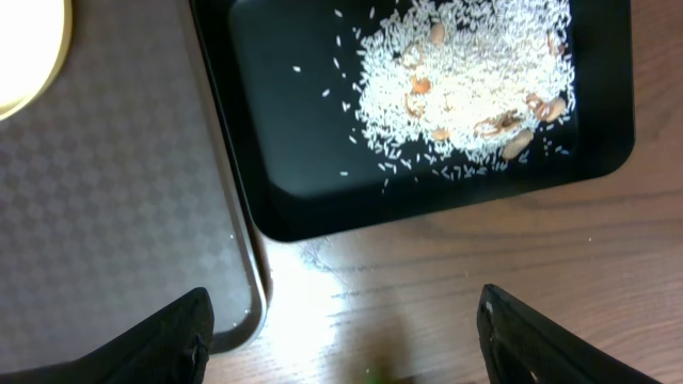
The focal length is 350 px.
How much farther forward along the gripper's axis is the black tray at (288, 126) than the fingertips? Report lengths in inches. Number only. 7.6
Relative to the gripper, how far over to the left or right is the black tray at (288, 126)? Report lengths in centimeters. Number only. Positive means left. 4.0
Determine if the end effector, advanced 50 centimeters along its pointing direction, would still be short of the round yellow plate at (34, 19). no
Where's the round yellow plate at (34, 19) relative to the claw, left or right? left
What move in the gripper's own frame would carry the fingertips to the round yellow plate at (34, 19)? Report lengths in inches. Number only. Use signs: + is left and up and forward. 8.6, 3.2, 7.9
